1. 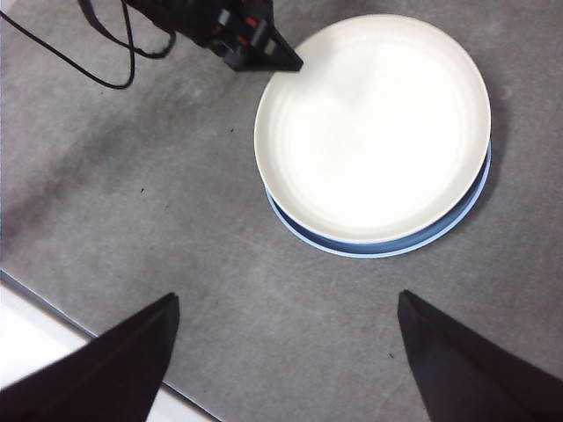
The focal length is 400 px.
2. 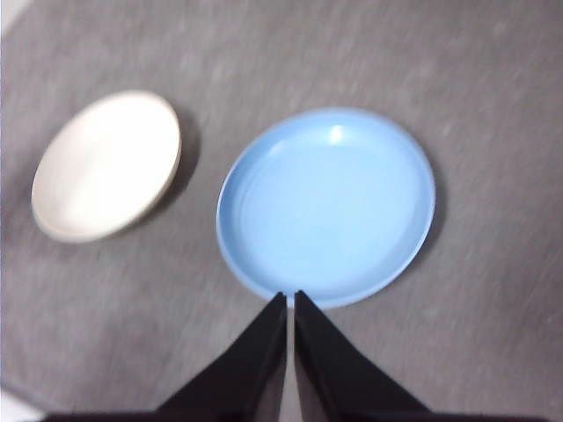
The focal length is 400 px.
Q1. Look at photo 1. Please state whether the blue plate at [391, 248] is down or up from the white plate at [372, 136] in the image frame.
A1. down

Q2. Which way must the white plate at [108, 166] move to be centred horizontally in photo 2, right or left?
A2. right

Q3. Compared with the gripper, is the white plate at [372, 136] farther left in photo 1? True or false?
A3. false

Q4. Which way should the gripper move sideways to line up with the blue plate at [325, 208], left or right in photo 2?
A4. right

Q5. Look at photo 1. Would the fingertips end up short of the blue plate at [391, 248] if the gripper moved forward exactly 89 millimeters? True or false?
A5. true

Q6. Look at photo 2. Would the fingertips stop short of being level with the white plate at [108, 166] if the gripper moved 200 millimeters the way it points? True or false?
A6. true

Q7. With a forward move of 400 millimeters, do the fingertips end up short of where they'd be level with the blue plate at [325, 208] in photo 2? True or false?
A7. false

